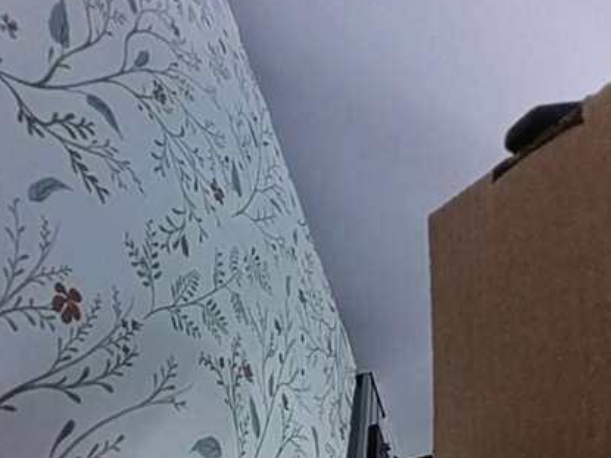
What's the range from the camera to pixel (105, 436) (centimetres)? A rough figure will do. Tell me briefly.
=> Seen from the camera, pixel (105, 436) lies at a depth of 14 centimetres.
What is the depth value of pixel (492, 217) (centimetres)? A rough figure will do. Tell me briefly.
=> The estimated depth of pixel (492, 217) from the camera is 10 centimetres.
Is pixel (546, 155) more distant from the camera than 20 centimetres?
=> no
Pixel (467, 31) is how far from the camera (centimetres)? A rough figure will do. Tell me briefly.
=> In this image, the depth of pixel (467, 31) is roughly 58 centimetres.
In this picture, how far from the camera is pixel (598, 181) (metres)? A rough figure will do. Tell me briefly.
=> In camera coordinates, pixel (598, 181) has a depth of 0.07 metres.
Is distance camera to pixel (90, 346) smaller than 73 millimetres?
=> no
